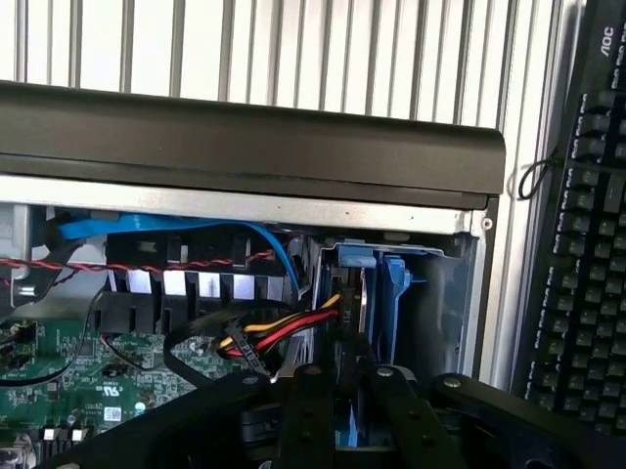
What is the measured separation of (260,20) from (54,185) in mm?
246

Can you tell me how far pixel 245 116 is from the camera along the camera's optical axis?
156 mm

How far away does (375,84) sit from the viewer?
335 millimetres

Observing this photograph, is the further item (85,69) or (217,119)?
(85,69)

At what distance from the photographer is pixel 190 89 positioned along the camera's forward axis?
0.323m

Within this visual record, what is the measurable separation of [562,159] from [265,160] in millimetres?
298

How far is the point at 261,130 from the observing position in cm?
15.5

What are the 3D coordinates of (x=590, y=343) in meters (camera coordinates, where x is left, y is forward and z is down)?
(-0.240, 0.328, 0.090)

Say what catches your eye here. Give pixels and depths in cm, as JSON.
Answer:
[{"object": "black keyboard", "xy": [578, 244], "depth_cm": 31.8}, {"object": "disk", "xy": [364, 293], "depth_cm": 19.7}]

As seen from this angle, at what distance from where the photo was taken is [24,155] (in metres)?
0.149

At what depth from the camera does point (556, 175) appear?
1.117 ft

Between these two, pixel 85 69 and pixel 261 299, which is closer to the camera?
pixel 261 299

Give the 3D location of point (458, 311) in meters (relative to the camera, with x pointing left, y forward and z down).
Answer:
(-0.072, 0.189, 0.036)

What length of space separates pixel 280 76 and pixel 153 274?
7.87 inches

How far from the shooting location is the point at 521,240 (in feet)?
1.168

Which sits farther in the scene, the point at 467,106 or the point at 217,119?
the point at 467,106

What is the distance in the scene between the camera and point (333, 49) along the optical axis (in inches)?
13.01

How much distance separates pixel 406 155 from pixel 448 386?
0.308 feet
